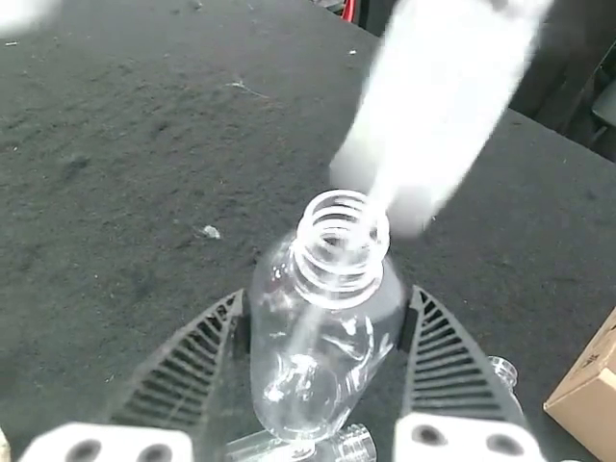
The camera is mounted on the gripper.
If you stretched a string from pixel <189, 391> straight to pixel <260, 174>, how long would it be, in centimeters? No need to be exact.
24 centimeters

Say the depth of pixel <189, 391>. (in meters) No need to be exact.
0.09 meters

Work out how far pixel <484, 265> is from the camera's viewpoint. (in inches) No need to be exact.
12 inches

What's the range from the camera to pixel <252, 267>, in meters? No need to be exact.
0.28 meters

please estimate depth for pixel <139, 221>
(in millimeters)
289 millimeters

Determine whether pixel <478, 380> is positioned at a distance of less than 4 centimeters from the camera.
nope

